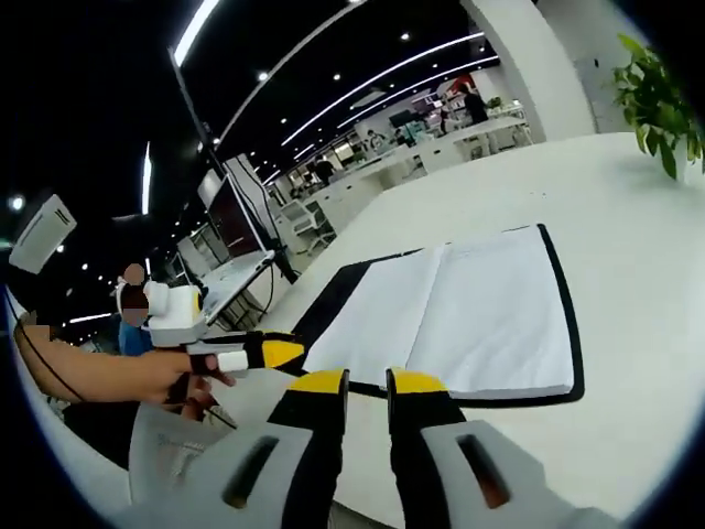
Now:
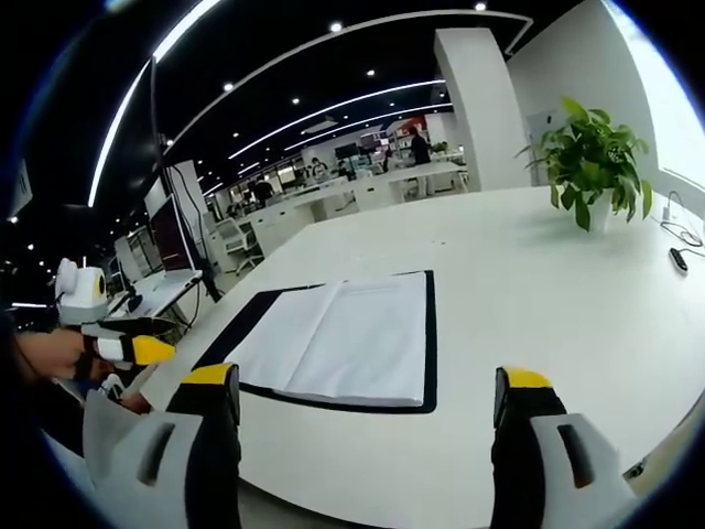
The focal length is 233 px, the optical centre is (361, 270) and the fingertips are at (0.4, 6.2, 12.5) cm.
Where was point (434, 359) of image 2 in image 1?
[575, 330]
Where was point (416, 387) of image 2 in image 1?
[566, 368]
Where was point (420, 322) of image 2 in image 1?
[551, 284]
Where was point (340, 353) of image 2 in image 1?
[466, 331]
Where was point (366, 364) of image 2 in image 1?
[502, 344]
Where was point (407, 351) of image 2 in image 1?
[549, 322]
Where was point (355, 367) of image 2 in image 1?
[489, 350]
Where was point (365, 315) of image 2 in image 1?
[485, 280]
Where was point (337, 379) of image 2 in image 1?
[469, 368]
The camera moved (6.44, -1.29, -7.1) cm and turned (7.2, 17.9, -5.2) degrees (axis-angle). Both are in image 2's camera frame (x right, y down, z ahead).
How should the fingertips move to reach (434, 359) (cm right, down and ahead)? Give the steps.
Same point in image 1: (575, 330)
Lens distortion: too large to triangulate
Estimated depth ~ 27.9 cm
Right of the camera ~ 9.5 cm
Down from the camera ~ 11.7 cm
From the fingertips = (right, down, depth) - fingertips = (9.5, 11.7, 27.9) - (0.4, 6.2, 12.5) = (9.1, 5.5, 15.4) cm
Between the fingers? no
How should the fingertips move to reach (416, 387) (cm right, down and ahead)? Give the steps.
Same point in image 1: (566, 368)
Lens distortion: too large to triangulate
Estimated depth ~ 23.8 cm
Right of the camera ~ 6.3 cm
Down from the camera ~ 13.4 cm
From the fingertips = (right, down, depth) - fingertips = (6.3, 13.4, 23.8) - (0.4, 6.2, 12.5) = (5.9, 7.2, 11.3) cm
Between the fingers? no
